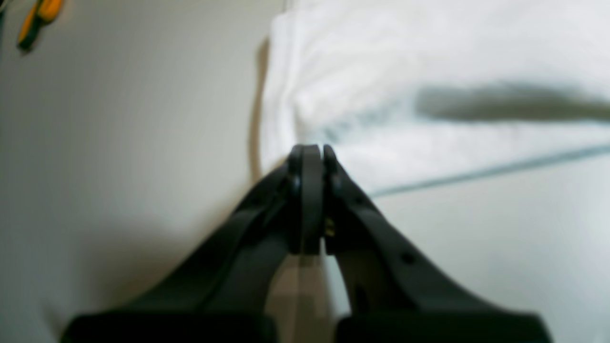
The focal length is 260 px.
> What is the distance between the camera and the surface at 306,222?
~98 mm.
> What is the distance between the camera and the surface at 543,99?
~102 mm.
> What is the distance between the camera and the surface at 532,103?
~104 mm.
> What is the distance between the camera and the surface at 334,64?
~141 mm.
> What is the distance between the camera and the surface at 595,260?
~85 mm.
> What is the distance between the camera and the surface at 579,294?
~84 mm.
